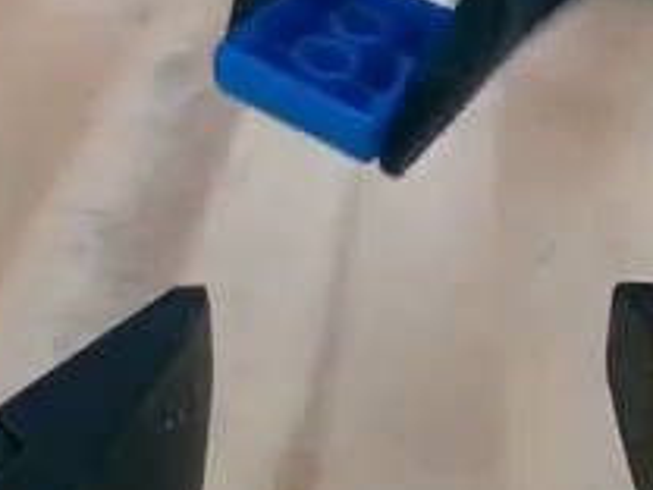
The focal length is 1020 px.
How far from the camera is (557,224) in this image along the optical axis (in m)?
0.350

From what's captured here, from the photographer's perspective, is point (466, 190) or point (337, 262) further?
point (466, 190)

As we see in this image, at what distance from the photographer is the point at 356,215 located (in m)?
0.329

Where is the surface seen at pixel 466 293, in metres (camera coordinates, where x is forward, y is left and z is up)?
(0.313, -0.042, -0.014)

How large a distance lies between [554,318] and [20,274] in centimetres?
15.7

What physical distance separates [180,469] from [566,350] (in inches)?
9.09

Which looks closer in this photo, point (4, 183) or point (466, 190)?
point (4, 183)

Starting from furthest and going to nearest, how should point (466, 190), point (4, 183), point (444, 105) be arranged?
point (466, 190)
point (4, 183)
point (444, 105)

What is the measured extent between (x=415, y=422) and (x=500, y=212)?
0.336ft

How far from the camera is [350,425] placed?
0.266m

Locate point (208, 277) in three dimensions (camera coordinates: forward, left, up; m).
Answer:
(0.293, 0.034, -0.009)

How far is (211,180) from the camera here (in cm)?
32.4

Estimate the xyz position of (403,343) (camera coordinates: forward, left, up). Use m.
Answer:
(0.291, -0.021, -0.027)

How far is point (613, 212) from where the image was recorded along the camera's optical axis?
1.194 feet

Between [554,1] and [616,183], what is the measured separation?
198 mm

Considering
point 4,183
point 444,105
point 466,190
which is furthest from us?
point 466,190

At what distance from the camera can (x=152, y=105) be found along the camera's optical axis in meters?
0.346

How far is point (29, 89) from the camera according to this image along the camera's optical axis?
0.336 metres

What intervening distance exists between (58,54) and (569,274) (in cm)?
19.1

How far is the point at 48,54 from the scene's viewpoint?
354mm

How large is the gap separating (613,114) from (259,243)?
0.601 ft

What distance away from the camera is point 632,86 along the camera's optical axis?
1.433 ft
